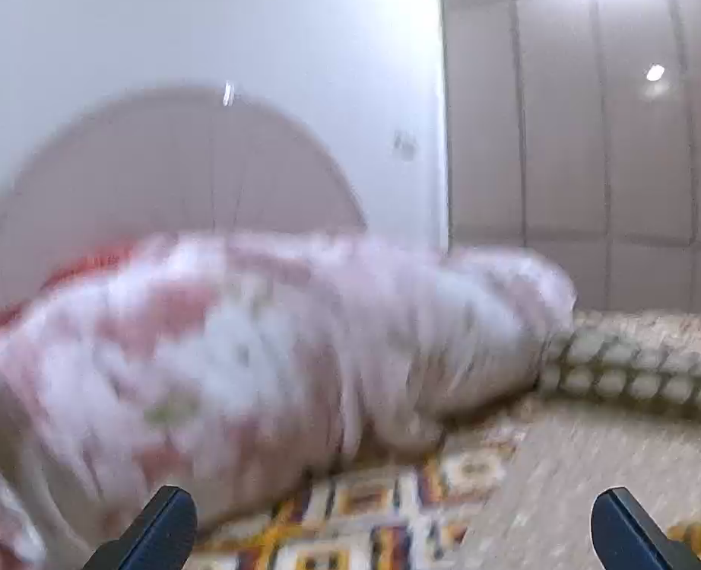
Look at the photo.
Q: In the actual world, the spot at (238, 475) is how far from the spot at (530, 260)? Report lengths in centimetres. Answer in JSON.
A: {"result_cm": 107.3}
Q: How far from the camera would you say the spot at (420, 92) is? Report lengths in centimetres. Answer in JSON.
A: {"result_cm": 220.2}
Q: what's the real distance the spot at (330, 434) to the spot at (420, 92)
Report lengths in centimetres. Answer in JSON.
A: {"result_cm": 208.3}
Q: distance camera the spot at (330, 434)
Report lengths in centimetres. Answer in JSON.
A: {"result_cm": 49.3}
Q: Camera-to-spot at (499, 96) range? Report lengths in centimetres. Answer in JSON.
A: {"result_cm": 220.7}
